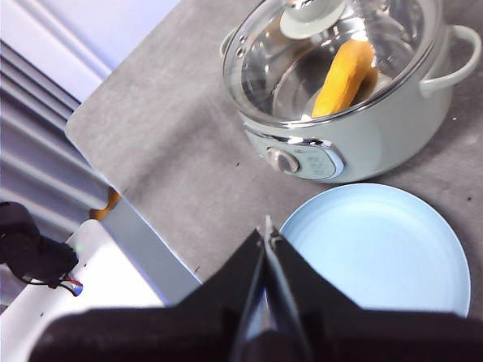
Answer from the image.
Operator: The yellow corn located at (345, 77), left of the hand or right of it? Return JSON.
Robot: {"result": "right"}
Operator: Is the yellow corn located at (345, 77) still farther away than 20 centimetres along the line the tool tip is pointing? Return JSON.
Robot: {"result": true}
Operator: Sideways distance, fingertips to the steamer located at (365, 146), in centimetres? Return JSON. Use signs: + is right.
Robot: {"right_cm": 9.9}
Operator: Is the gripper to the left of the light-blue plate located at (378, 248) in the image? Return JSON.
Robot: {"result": true}
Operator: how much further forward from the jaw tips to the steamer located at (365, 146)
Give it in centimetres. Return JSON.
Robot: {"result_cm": 23.0}
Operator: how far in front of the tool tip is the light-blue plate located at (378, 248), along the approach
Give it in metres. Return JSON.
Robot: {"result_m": 0.212}
